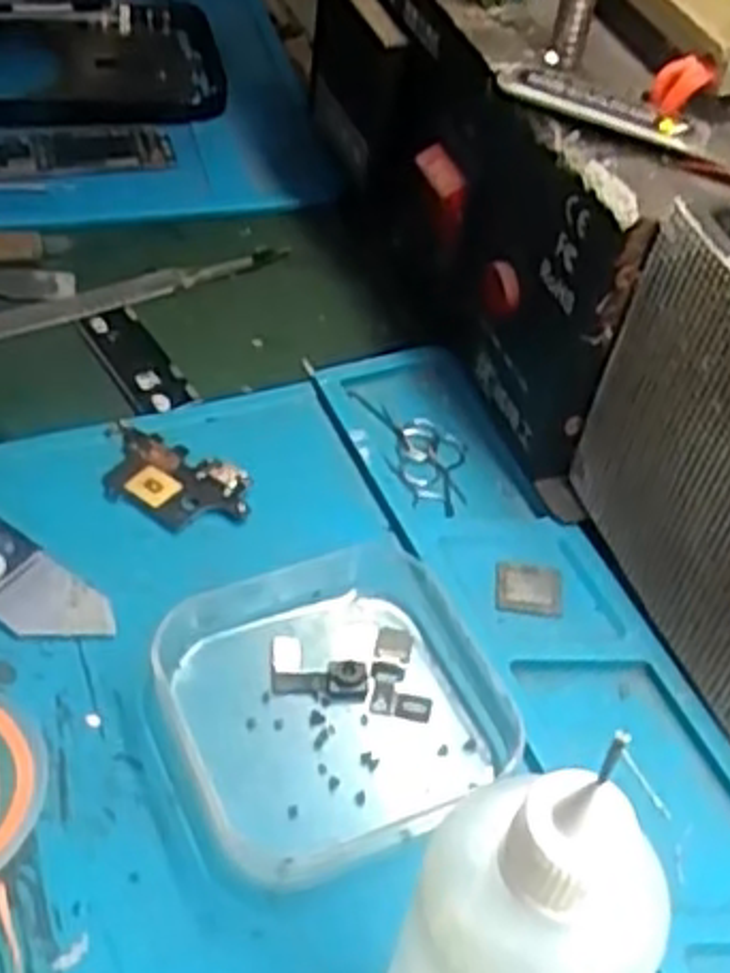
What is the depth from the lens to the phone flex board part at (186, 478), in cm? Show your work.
Opposite edges: (115, 464), (247, 516)
True span across the line of sight ≈ 3.4 cm
Apparent span = √((247 - 115)² + (516 - 464)²) = 142 px
Focal length ≈ 1190 px
Depth = focal length · true span / apparent span = 1190 · 3.4 / 142 = 28.5 cm
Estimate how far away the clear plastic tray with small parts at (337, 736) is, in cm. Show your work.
Opposite edges: (181, 773), (472, 642)
True span across the line of sight ≈ 6.4 cm
Apparent span = √((472 - 181)² + (773 - 642)²) = 319 px
Depth = focal length · true span / apparent span = 1190 · 6.4 / 319 = 23.9 cm
